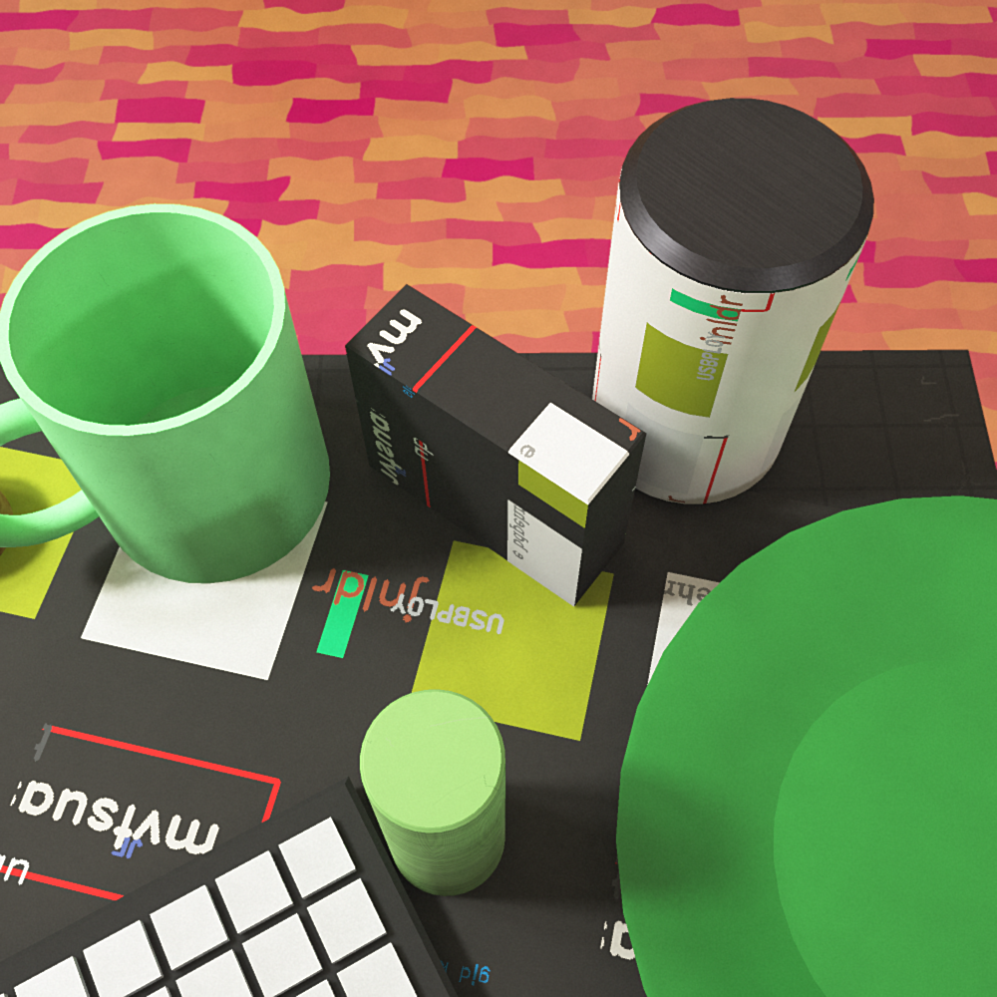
(1) From where the camera sits, does the cylinder @ 438,789 lie nearer than the box @ 495,442? Return a boolean.
Solution: True
(2) Need depth of the can @ 725,287 from the camera. Answer in a sentence.
Solution: The distance from the camera to the can @ 725,287 is 29.2 centimetres.
(3) What is the depth value of point 529,427? Answer in a sentence.
Solution: In this image, the depth of point 529,427 is roughly 32.6 centimetres.
(4) If I'm looking through this camera, how far away is point 213,529? Answer in a sentence.
Solution: Relative to the camera, point 213,529 sits at a depth of 35.3 centimetres.
(5) depth from camera for point 823,213
Answer in a sentence.
Solution: The z-distance from the camera to point 823,213 is 29.7 centimetres.
(6) Which one is closer to the lens, point 994,428 or point 468,537, in this image? Answer in a sentence.
Solution: Of point 994,428 and point 468,537, the shallower in depth is point 468,537.
